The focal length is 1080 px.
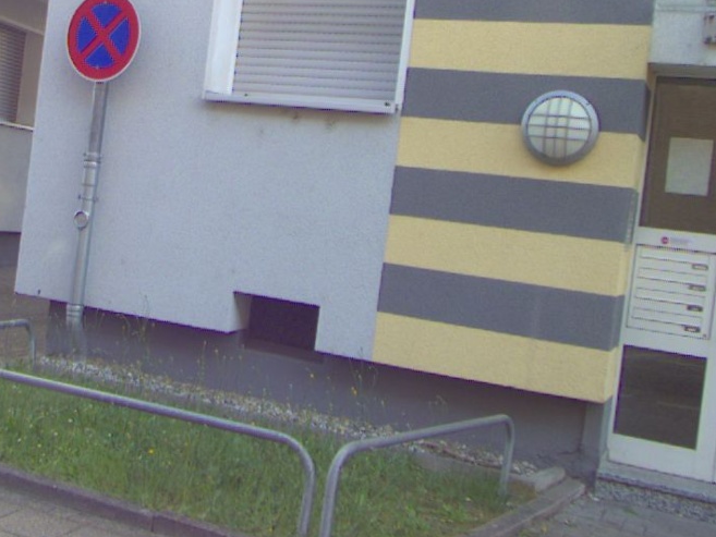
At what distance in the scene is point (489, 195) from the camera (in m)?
6.33

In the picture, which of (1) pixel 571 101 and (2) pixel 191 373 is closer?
(1) pixel 571 101

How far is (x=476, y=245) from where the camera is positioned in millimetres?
6400

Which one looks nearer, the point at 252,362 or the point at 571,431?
the point at 571,431

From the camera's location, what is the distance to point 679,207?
6508 millimetres

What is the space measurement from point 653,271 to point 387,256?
1.44 m

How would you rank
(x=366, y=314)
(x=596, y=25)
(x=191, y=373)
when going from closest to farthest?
(x=596, y=25) → (x=366, y=314) → (x=191, y=373)

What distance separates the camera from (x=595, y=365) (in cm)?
621

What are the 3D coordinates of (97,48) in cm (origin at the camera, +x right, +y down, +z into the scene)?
(-170, -140, 687)

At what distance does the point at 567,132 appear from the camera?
6.12 m

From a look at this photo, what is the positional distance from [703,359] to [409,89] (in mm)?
2128

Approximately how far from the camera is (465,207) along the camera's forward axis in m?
6.37

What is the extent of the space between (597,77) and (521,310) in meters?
1.27

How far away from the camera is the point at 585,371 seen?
6.22 metres

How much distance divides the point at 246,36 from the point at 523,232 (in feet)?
7.25

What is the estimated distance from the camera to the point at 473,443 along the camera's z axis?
627 centimetres

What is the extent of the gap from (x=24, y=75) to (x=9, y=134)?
3.74 feet

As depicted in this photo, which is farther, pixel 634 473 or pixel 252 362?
pixel 252 362

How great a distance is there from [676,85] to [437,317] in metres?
1.81

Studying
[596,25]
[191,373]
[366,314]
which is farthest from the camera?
[191,373]

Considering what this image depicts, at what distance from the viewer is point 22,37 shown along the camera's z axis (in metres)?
14.6

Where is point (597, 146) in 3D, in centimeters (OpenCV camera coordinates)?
(123, -64, 614)

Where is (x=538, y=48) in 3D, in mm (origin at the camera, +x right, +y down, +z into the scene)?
(961, -1178, 6275)
